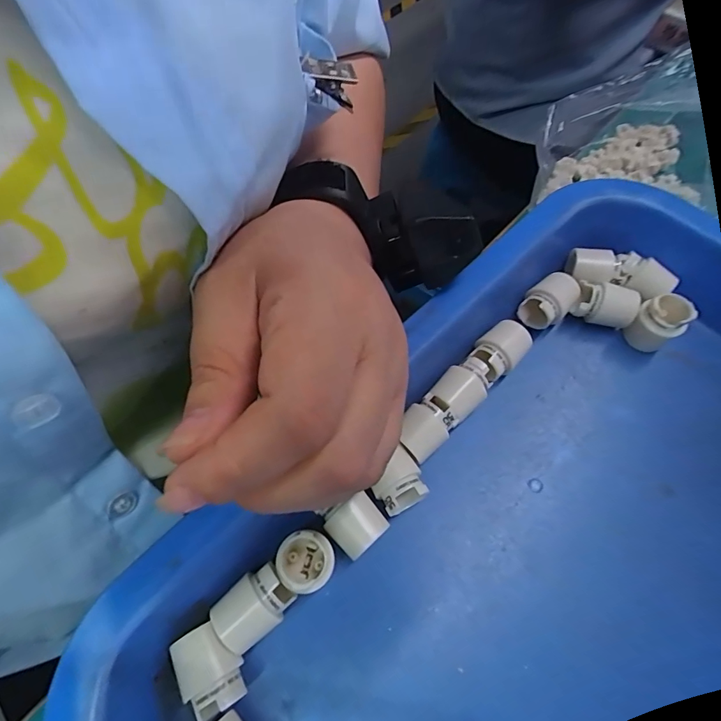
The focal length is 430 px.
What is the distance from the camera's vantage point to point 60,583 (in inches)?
6.63

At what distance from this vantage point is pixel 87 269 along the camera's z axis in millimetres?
115

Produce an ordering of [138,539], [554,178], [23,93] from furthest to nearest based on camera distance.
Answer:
1. [554,178]
2. [138,539]
3. [23,93]

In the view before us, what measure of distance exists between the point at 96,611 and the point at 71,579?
42 millimetres

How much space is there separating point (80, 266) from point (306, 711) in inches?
6.64

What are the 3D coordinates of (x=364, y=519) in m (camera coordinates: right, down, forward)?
(0.002, 0.063, 0.172)

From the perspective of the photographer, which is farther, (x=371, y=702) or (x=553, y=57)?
(x=553, y=57)

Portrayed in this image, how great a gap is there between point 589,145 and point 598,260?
0.119 metres

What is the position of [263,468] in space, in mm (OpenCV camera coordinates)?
(-23, 25, 101)

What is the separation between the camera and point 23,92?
0.321ft

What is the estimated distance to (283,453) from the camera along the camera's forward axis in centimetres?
10.1

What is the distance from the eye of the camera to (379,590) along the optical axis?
174 mm

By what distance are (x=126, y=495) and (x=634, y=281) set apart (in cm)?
26.5

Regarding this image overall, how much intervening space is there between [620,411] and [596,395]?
0.015 metres

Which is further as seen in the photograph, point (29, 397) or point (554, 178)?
point (554, 178)

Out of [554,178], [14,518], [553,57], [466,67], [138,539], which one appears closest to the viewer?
[14,518]

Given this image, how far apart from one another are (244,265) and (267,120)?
0.047m

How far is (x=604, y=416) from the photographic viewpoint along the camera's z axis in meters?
0.210

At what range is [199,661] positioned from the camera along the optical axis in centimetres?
15.2

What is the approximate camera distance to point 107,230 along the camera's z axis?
4.53 inches

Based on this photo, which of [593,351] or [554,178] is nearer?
[593,351]

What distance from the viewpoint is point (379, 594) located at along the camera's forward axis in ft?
0.569

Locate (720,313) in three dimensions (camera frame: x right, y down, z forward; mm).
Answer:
(174, -23, 210)
